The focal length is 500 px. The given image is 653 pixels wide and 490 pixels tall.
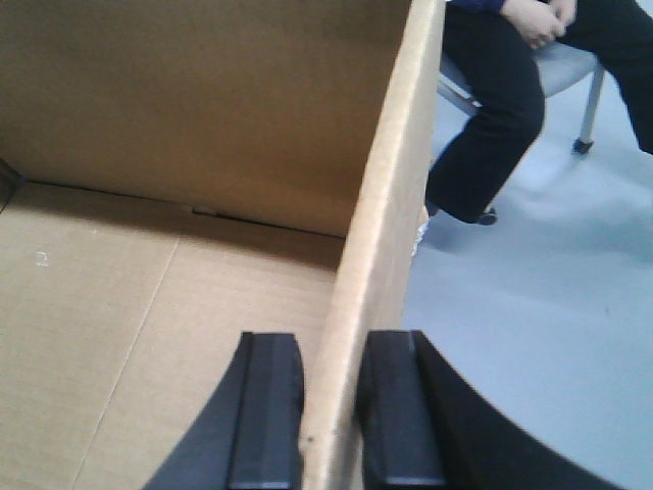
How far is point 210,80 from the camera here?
254 millimetres

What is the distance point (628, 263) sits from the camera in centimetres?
119.1

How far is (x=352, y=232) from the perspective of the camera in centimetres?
11.3

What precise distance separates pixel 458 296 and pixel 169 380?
3.225 feet

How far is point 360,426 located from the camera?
0.318 feet

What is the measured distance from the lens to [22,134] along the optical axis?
33.3 cm

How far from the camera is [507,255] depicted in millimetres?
1235

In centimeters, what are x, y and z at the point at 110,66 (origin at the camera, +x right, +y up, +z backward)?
(-11.3, 8.5, -26.6)

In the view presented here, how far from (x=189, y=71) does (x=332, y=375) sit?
0.200m

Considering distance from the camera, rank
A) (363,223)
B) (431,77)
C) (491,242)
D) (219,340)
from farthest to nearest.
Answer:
(491,242), (219,340), (431,77), (363,223)

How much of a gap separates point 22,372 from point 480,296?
1.035 metres

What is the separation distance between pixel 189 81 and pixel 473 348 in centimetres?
101.6

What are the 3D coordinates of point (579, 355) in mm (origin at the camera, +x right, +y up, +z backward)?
(552, -278, -1107)

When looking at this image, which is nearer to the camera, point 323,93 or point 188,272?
point 323,93

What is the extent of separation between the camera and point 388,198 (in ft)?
0.383

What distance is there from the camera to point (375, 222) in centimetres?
11.1

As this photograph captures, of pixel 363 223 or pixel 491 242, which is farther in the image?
pixel 491 242

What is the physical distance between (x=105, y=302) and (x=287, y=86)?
195 mm

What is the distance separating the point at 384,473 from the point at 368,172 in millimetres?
68

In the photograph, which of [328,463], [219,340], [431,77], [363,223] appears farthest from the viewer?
[219,340]

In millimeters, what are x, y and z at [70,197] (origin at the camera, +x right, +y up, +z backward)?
(-191, 23, -381)

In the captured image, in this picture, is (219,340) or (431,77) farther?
(219,340)

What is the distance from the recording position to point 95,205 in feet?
1.226
